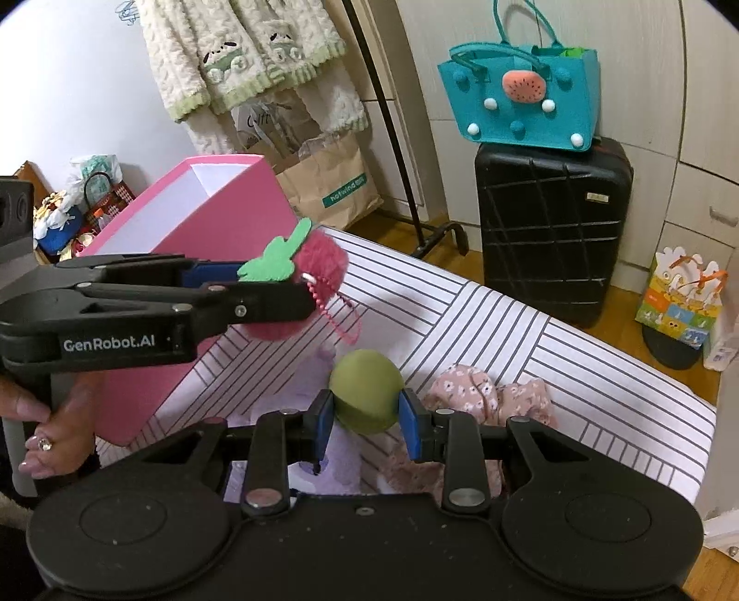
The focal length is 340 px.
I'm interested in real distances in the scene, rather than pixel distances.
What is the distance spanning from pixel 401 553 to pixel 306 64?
1.120m

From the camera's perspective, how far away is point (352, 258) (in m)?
0.316

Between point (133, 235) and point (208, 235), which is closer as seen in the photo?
point (208, 235)

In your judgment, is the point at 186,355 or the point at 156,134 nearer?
the point at 186,355

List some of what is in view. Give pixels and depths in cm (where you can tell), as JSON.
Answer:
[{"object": "green soft ball", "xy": [365, 389], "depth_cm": 14.0}, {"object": "purple plush", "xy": [342, 458]}, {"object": "pink floral cloth", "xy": [481, 398], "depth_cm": 16.2}]

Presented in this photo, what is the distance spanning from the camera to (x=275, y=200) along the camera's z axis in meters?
0.293

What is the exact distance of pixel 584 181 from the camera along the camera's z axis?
52.9 cm

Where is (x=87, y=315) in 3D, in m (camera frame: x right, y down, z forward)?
(-0.088, -0.002, 0.083)

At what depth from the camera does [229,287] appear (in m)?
0.132

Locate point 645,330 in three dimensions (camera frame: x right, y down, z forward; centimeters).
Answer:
(83.3, 2.7, 76.5)

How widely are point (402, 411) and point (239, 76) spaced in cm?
96.8

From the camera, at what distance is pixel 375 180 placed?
1.328m

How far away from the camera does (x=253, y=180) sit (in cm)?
26.8

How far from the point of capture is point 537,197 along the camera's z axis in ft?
2.034

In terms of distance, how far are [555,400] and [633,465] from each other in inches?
2.67

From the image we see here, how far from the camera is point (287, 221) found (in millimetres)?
313

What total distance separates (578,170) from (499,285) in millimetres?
407

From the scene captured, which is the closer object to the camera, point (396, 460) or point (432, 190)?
point (396, 460)
